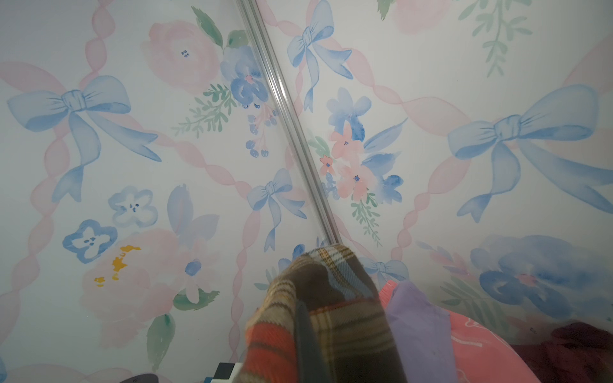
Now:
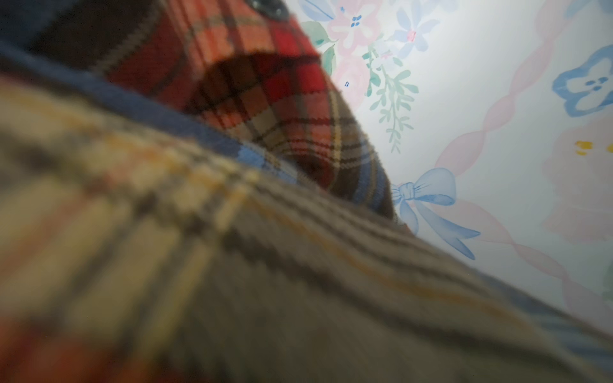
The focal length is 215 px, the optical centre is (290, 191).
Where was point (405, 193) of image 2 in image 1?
[504, 132]
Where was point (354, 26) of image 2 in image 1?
out of view
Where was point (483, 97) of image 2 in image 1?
out of view
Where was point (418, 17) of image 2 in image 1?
out of view
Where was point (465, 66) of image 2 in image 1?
out of view
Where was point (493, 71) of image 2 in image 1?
out of view
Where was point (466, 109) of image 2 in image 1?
out of view
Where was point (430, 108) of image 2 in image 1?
out of view
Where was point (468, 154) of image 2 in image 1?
out of view
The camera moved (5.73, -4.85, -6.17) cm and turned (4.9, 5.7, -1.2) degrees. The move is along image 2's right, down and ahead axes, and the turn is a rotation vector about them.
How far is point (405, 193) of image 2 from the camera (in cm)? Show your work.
Match in image 1: (504, 132)
Lens distortion: small
Without the rotation = (504, 132) rotated by (-4.9, -5.7, 1.2) degrees = (463, 159)
Shift in x = 463 − 405 = 58 px
Pixels from centre = 463 − 290 = 173 px
Depth = (focal length × move right − pixels from centre × move ahead) ÷ shift = (215 × 5.73 − 173 × (-6.17)) ÷ 58 = (1231.95 − (-1067.41)) ÷ 58 = 2299.36 ÷ 58 = 39.6 cm
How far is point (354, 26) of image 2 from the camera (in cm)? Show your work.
Match in image 1: out of view, so can't triangulate
Depth by eye ≈ 37.2 cm
